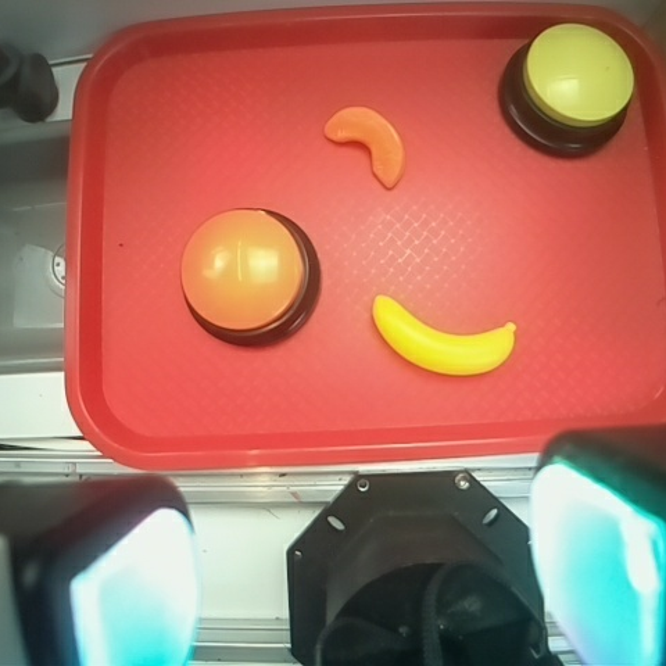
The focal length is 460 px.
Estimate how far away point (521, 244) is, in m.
0.305
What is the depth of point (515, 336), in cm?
30.0
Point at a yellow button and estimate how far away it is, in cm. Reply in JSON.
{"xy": [570, 82], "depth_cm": 28.2}
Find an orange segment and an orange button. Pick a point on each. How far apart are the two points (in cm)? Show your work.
Orange segment: at (372, 140), depth ≈ 30.2 cm
Orange button: at (246, 272), depth ≈ 26.5 cm
Difference in the image plane ≈ 11.9 cm
Depth difference = 30.2 − 26.5 = 3.7 cm
Straight-line distance = √(difference in the image plane² + depth difference²) = √(11.9² + 3.7²) = 12.5 cm
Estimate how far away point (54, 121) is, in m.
0.310
